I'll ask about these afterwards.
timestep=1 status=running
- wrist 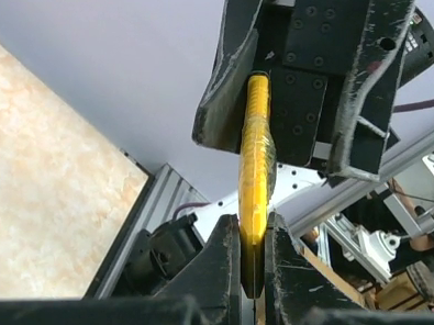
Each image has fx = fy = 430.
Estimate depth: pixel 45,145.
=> 0.708 metres
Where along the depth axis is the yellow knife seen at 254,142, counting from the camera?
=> 0.155 metres
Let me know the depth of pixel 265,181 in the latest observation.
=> 0.140 metres
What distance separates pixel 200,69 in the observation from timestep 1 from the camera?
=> 0.821 metres
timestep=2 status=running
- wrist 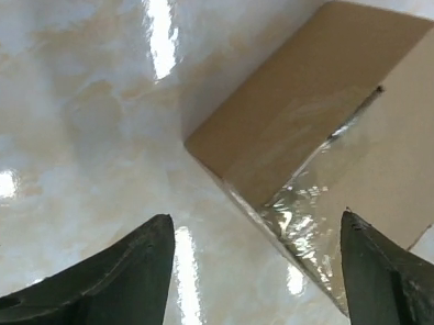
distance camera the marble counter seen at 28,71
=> 0.153 metres
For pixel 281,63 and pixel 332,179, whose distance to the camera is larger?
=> pixel 281,63
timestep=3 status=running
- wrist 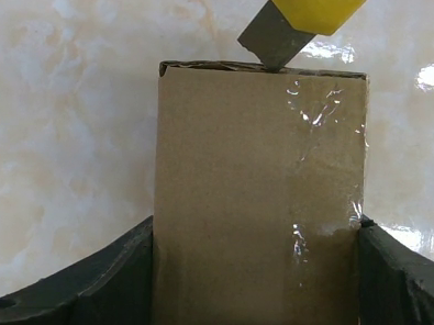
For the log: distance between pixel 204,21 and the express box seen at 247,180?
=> 0.133 metres
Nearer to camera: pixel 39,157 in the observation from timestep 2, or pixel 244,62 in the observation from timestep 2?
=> pixel 39,157 in the observation from timestep 2
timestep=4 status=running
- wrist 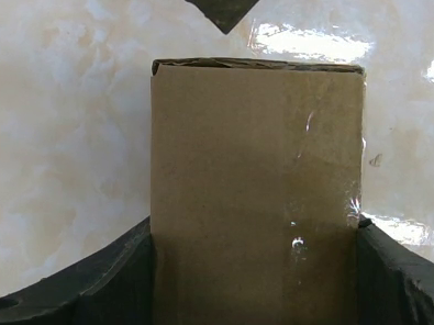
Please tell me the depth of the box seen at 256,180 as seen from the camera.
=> 0.120 metres
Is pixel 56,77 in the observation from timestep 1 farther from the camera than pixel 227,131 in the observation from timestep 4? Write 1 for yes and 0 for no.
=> 1
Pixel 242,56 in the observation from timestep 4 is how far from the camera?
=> 0.223 metres
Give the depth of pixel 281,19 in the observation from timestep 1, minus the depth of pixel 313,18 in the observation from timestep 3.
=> 0.133 metres
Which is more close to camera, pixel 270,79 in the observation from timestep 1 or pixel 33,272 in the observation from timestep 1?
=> pixel 270,79 in the observation from timestep 1
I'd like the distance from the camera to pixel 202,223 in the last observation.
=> 0.120 metres
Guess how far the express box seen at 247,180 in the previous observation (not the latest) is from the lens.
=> 0.122 metres
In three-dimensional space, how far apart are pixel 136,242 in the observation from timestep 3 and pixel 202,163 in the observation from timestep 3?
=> 0.028 metres
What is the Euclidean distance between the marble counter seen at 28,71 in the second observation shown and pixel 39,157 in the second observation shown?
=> 0.033 metres
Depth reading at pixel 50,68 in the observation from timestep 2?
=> 0.156 metres
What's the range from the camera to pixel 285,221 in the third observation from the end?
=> 0.157 metres
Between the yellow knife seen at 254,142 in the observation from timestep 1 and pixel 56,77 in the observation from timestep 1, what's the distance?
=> 0.795 metres
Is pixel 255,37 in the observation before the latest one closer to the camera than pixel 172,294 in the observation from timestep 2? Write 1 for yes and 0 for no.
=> 1
